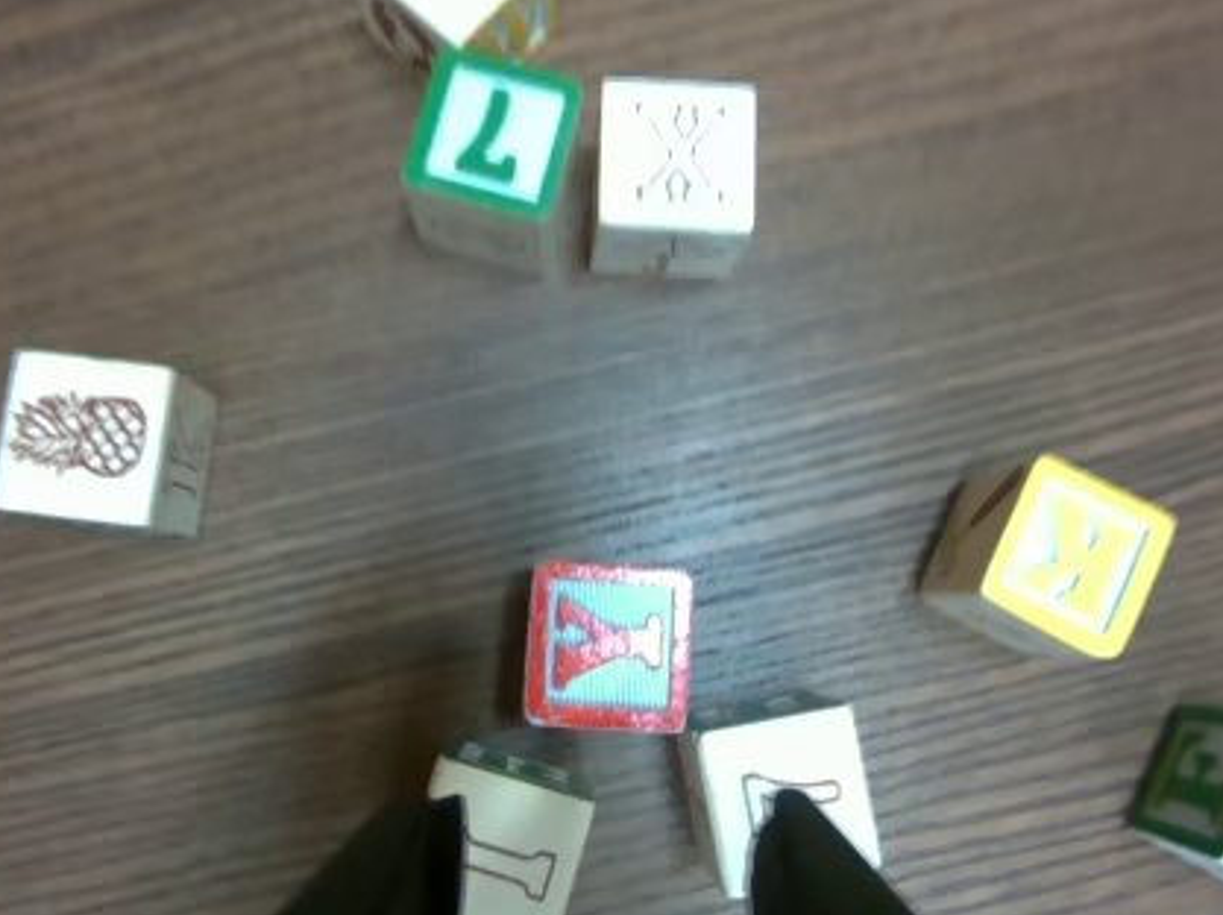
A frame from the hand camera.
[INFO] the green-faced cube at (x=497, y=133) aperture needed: 1.2 in
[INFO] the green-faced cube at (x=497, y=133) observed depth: 7.2 in
